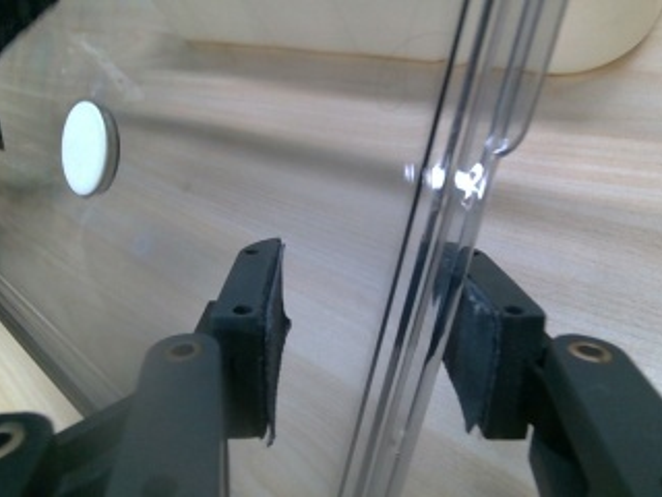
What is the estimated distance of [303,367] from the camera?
152 millimetres

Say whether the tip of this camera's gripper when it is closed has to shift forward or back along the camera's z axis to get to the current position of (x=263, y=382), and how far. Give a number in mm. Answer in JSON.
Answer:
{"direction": "back", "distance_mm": 38}

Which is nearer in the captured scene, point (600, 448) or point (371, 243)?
point (600, 448)

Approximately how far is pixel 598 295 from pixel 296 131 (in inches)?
5.68

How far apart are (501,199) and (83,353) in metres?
0.187

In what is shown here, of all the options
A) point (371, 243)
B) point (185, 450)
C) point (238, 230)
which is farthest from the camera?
point (238, 230)

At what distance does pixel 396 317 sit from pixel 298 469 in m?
0.055

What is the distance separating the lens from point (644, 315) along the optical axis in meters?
0.121

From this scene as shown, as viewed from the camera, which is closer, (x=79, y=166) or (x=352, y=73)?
(x=352, y=73)

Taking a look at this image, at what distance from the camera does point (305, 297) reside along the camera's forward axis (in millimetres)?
166

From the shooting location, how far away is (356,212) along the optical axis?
0.177 metres

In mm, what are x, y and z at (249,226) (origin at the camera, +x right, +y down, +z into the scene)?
(-36, -10, 196)

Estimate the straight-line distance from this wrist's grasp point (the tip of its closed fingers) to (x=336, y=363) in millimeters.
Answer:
48

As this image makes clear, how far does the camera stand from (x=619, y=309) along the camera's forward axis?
124 millimetres

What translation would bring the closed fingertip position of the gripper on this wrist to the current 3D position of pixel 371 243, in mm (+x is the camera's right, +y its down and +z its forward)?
(9, -8, 54)

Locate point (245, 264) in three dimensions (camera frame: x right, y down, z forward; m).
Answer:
(-0.017, 0.003, 0.091)

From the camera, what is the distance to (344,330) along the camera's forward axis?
153 millimetres

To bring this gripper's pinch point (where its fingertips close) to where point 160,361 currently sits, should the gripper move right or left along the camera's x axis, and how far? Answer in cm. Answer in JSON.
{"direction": "left", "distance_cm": 3.1}

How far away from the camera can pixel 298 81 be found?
0.771 ft

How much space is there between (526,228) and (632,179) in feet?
0.113

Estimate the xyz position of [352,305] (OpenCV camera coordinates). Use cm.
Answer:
(0.7, 2.0, 15.7)

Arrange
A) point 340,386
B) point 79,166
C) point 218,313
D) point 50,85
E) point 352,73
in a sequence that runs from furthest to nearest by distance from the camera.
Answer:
point 50,85 > point 79,166 > point 352,73 > point 340,386 > point 218,313

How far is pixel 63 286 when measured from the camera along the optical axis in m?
0.230

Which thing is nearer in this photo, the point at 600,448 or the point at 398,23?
the point at 600,448

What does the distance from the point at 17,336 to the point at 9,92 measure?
0.304 metres

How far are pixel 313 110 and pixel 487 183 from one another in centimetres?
9.8

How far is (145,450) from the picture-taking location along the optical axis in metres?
0.049
